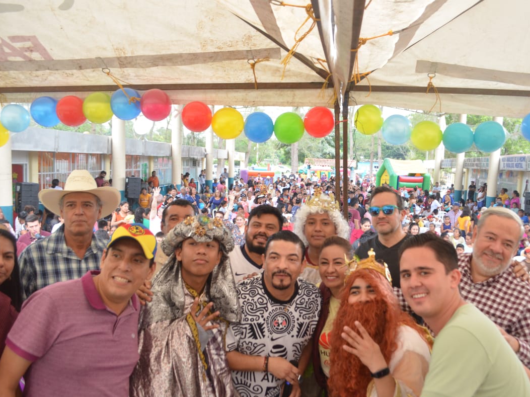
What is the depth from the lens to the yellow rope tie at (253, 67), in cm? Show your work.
Edge pixels: (257, 58), (257, 89)
Actual size parallel to the image plane ≈ 26.3 cm
Apparent size = 89 − 58 = 31 px
Focal length ≈ 410 px
Depth = focal length × actual size / apparent size = 410 × 26.3 / 31 = 347.8 cm
